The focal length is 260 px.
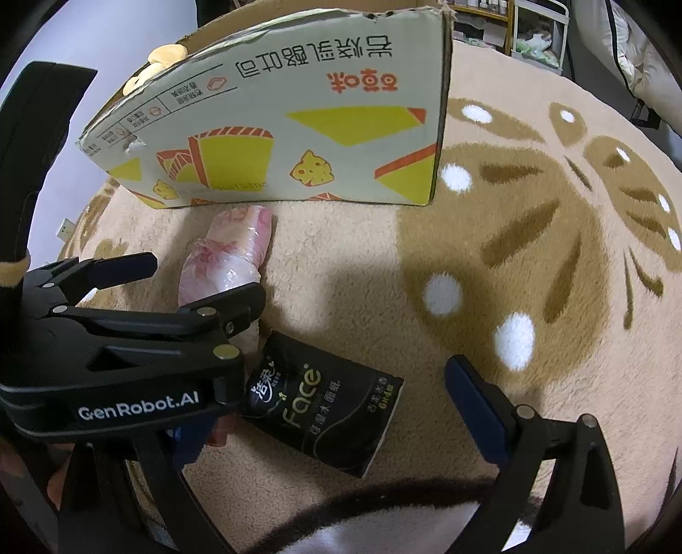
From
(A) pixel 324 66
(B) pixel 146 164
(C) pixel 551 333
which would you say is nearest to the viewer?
(A) pixel 324 66

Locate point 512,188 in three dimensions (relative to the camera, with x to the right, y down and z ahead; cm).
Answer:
(10.9, -6.0, 13.3)

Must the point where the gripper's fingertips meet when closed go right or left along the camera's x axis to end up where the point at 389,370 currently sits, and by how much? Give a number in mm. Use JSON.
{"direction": "right", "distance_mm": 22}

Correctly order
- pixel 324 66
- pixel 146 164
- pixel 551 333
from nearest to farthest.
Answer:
pixel 324 66 → pixel 551 333 → pixel 146 164

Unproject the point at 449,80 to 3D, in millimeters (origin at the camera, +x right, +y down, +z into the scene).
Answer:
(39, -72, 67)

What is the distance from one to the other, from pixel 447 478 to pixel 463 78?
1.079ft

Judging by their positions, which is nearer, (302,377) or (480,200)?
(302,377)

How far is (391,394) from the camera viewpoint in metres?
0.10

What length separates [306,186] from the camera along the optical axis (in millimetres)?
143

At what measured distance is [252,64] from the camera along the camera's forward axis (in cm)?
6.6

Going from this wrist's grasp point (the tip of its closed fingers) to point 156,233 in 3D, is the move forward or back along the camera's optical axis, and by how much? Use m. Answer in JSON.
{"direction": "forward", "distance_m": 0.057}

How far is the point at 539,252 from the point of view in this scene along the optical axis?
4.61 inches

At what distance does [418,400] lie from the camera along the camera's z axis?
10.8 cm

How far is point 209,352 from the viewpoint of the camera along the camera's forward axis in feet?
0.21

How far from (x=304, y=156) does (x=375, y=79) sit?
0.06m

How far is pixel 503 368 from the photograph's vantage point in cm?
10.3

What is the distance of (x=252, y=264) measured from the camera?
0.13m

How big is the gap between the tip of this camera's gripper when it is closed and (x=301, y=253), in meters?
0.06

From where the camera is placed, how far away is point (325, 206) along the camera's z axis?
0.15 m

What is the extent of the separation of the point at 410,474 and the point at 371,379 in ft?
0.18

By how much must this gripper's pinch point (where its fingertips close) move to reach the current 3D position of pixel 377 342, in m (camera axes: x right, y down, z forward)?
(0.016, -0.008, -0.007)

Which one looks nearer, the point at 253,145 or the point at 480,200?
the point at 253,145

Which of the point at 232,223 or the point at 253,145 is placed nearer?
the point at 253,145

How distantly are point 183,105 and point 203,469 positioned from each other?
193mm

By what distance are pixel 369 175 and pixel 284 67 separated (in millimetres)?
70

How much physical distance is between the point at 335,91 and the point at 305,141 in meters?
0.03

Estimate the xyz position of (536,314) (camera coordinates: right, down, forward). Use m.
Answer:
(0.101, 0.017, 0.108)
